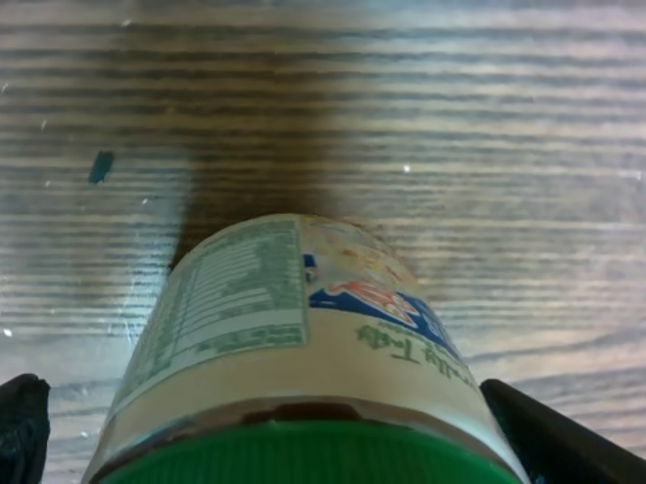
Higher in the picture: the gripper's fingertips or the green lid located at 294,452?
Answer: the gripper's fingertips
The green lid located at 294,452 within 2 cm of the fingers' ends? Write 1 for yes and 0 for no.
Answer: 0
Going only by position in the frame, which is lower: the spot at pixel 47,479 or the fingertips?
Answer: the spot at pixel 47,479
